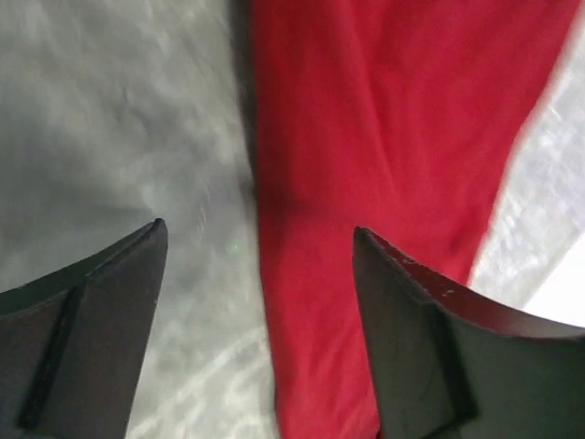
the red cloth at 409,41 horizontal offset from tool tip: right: 0.064 m
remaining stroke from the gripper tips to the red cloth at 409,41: 0.087 m
